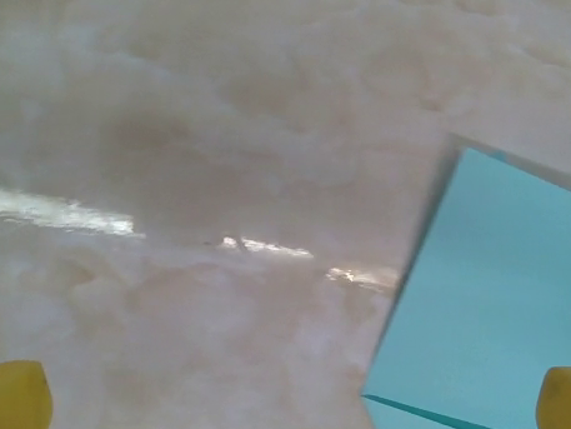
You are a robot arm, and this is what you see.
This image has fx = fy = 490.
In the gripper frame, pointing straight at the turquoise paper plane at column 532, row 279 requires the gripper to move down.
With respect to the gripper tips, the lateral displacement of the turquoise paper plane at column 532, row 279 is 0.098 metres to the right.
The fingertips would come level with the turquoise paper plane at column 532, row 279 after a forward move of 0.100 metres.
